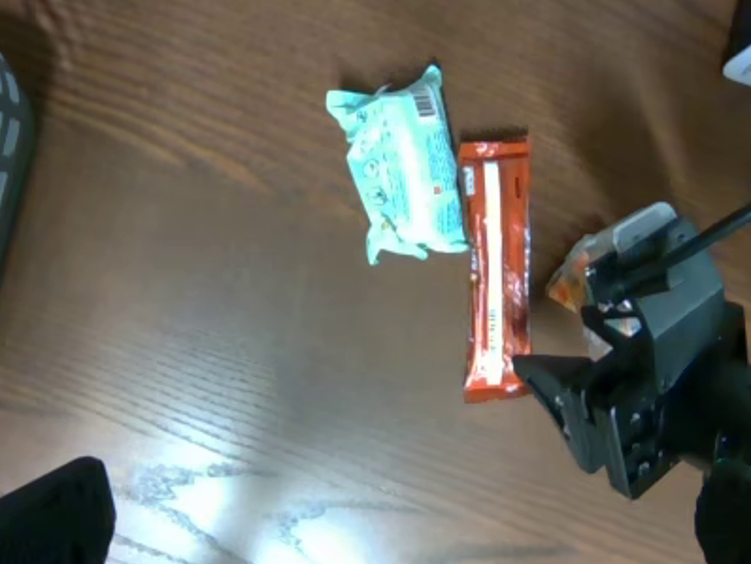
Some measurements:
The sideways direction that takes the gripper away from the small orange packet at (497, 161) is left.
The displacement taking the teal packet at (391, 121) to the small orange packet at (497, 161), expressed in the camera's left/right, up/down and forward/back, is 70 millimetres to the right, 20 millimetres down and 27 millimetres forward.
